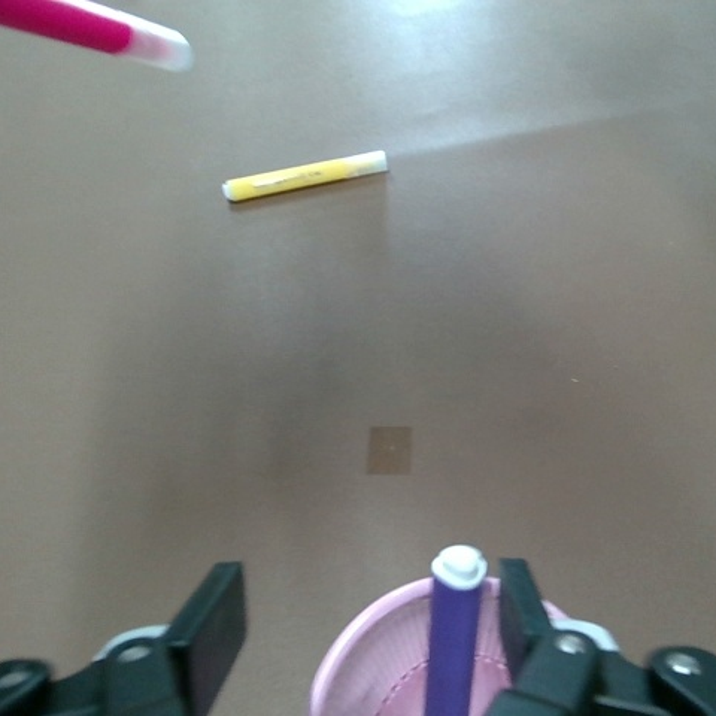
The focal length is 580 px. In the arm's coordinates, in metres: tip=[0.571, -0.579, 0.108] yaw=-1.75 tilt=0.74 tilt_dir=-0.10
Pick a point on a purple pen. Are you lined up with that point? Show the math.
Purple pen: at (454, 643)
Where the gripper would land if lowered straight down: (382, 603)
Offset right in the image ≈ 0.022 m
Offset up in the image ≈ -0.014 m
Image right, in the arm's axes = (cos(yaw), sin(yaw)) = (cos(-1.75), sin(-1.75)) = (-0.178, -0.984)
Image up, in the arm's axes = (-sin(yaw), cos(yaw)) = (0.984, -0.178)
Move = offset right × image right + offset up × image up = 0.022 × (-0.178, -0.984) + (-0.014) × (0.984, -0.178) = (-0.018, -0.019) m
New position = tip + move = (0.571, -0.579) + (-0.018, -0.019) = (0.553, -0.598) m
Distance to move = √((-0.018)² + (-0.019)²) = 0.026 m
Lined up (within 0.02 m)? 0.026 ≥ 0.02, so no
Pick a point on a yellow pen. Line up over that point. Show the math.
Yellow pen: at (305, 176)
Where the gripper would land if lowered straight down: (382, 603)
Offset right in the image ≈ -0.081 m
Offset up in the image ≈ 0.356 m
Image right, in the arm's axes = (cos(yaw), sin(yaw)) = (cos(-1.75), sin(-1.75)) = (-0.178, -0.984)
Image up, in the arm's axes = (-sin(yaw), cos(yaw)) = (0.984, -0.178)
Move = offset right × image right + offset up × image up = -0.081 × (-0.178, -0.984) + 0.356 × (0.984, -0.178) = (0.365, 0.016) m
New position = tip + move = (0.571, -0.579) + (0.365, 0.016) = (0.936, -0.563) m
Distance to move = √(0.365² + 0.016²) = 0.365 m
Lined up already (within 0.02 m)? 0.365 ≥ 0.02, so no
